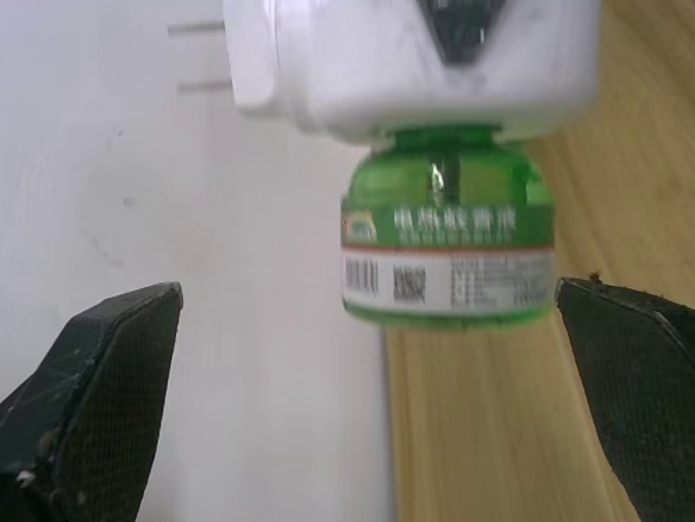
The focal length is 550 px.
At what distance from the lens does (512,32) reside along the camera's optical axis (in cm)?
7.4

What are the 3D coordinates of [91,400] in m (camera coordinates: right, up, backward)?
(-0.031, -0.017, -0.065)

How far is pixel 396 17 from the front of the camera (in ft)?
0.24

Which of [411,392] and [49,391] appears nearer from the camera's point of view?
[49,391]

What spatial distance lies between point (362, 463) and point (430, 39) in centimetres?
25.5

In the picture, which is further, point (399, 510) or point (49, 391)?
point (399, 510)

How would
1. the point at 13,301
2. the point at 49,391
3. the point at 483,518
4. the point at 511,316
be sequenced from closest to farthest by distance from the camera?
the point at 49,391, the point at 511,316, the point at 13,301, the point at 483,518

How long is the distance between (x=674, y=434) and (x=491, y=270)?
3.2cm

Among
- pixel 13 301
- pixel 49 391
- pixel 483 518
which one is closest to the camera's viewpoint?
pixel 49 391

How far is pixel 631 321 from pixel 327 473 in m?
0.21

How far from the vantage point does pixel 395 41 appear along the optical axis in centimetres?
7.4

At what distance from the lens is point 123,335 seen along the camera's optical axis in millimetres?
75

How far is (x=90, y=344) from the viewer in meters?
0.07

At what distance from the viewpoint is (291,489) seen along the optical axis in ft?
0.81

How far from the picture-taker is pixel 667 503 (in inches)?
2.86

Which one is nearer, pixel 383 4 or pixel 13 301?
pixel 383 4

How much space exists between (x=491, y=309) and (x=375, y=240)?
21 mm

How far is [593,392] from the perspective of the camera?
3.56 inches

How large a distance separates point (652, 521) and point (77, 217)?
21.1cm

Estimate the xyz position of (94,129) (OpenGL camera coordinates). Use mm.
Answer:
(-113, 59, -240)

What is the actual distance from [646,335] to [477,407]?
0.701ft

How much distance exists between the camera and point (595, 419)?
90 millimetres

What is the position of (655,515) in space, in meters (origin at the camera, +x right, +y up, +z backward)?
(0.041, -0.034, -0.075)
